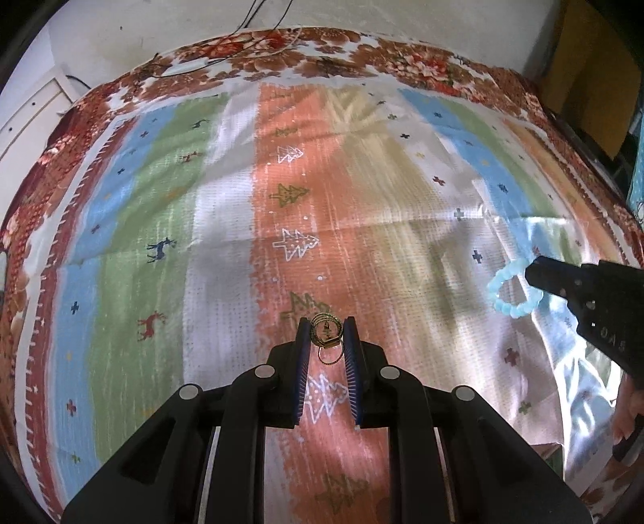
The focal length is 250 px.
* **farther target (the spot at pixel x=449, y=384, the spot at pixel x=363, y=199):** spot at pixel x=363, y=199
* **the spot at pixel x=447, y=359 camera distance (centimetres):** 18.6
* **the spot at pixel x=415, y=213 depth estimate (centimetres):** 25.9
